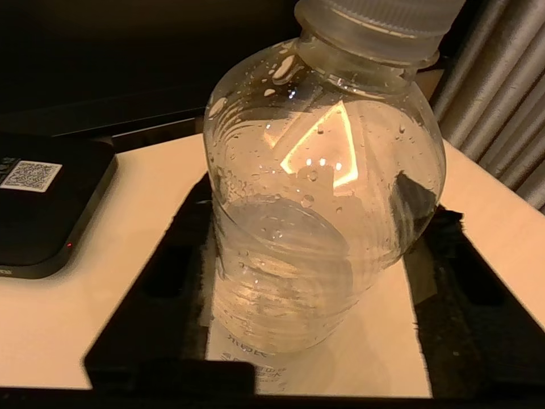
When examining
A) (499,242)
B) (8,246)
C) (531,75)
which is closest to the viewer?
(8,246)

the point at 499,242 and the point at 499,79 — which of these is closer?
the point at 499,242

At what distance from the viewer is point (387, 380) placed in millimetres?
188

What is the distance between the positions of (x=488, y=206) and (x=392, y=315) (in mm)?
143

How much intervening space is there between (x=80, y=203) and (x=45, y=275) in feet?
0.134

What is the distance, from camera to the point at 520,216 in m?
0.287

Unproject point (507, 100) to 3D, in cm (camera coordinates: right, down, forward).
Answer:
(43.6, -19.2, 67.0)

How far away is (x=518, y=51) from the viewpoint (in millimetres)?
626

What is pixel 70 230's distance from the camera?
0.627 ft

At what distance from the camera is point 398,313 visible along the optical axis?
21.5 centimetres

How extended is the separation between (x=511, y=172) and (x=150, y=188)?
27.04 inches

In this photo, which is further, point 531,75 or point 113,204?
point 531,75

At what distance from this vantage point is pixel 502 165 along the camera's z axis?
69.6 cm

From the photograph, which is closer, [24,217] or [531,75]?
[24,217]

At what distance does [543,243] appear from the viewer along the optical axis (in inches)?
10.65

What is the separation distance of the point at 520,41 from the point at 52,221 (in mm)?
744

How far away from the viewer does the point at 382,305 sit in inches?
8.54

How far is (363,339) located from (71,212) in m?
0.173

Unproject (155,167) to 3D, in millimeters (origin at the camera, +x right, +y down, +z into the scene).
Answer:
(-82, -26, 257)

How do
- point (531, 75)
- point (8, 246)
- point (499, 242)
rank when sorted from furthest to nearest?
point (531, 75), point (499, 242), point (8, 246)

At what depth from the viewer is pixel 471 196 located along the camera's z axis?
0.295 m

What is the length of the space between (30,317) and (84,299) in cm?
2.5

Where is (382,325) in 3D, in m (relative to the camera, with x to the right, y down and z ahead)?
(0.063, 0.069, 0.208)
